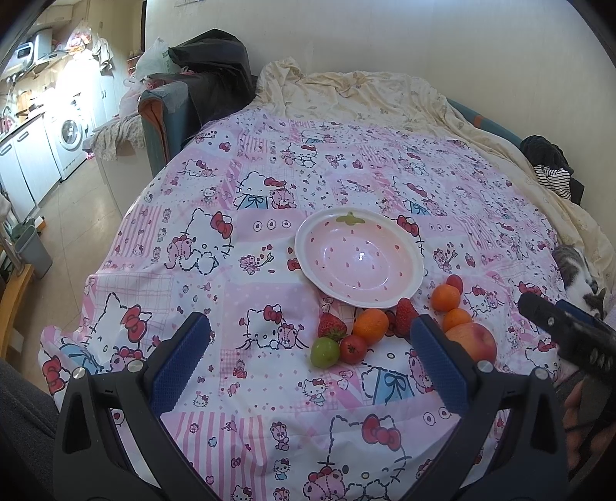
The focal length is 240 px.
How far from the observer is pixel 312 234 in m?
0.370

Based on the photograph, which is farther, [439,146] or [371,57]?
[371,57]

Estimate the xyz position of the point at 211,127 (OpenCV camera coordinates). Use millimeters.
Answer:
(-237, -291, 488)

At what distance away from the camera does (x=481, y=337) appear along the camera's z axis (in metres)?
0.201

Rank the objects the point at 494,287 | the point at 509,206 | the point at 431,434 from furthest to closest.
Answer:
1. the point at 509,206
2. the point at 494,287
3. the point at 431,434

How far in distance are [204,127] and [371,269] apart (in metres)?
0.530

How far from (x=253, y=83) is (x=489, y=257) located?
133.6 cm

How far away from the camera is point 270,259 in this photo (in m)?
0.327

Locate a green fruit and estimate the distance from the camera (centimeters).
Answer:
(324, 352), 22.2 centimeters

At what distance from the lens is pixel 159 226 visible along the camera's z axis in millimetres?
320

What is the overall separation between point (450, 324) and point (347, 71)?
1620mm

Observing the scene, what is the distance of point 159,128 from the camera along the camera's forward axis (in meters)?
0.404

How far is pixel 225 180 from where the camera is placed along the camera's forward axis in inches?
16.05

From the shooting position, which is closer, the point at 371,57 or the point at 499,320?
the point at 499,320

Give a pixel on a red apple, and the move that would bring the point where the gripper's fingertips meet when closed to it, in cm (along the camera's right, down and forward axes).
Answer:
(474, 339), offset (17.9, 6.4, 6.5)

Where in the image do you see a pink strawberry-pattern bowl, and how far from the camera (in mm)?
(360, 260), 363 mm

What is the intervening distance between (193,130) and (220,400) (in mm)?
625

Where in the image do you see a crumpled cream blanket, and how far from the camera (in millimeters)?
[385,95], 1182 millimeters

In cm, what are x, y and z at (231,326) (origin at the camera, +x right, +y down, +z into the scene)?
(-8.5, 8.8, 24.1)

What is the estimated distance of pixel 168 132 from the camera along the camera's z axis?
0.429 m

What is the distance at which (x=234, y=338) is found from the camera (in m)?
0.234
